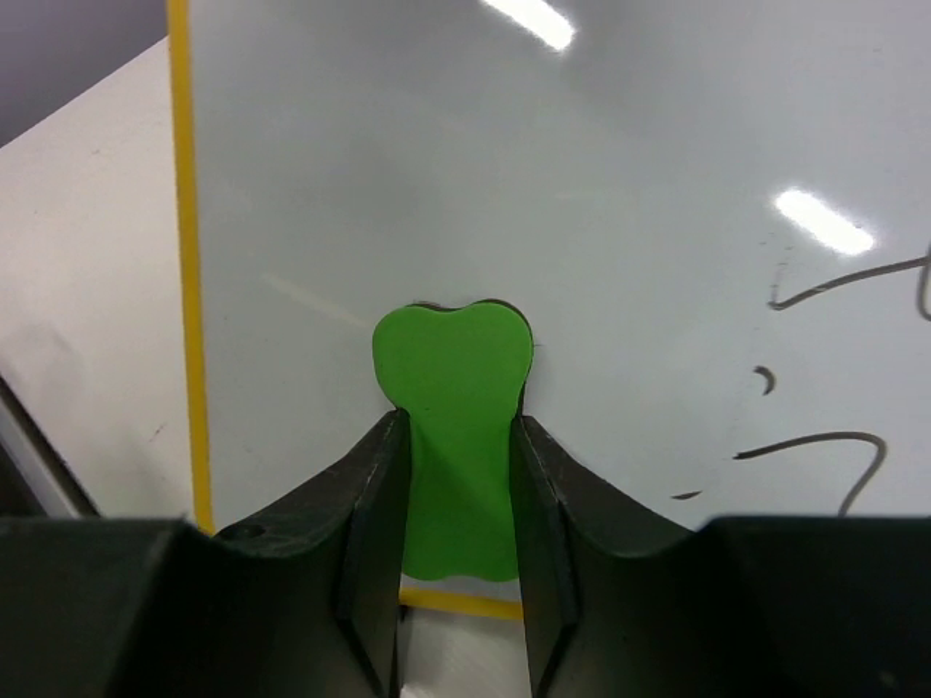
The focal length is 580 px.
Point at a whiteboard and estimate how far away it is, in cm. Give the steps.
Pixel: (582, 175)
Endpoints: (198, 264), (888, 264)
Size in the image = 888 - 198 = 690 px
Real size ≈ 17.9 cm
Distance = focal length × real size / size in the image = 580 × 17.9 / 690 = 15.0 cm
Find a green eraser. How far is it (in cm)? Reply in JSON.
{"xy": [451, 480], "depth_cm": 14.2}
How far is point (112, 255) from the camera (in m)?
0.28
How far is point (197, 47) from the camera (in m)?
0.16
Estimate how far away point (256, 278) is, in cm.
16.4
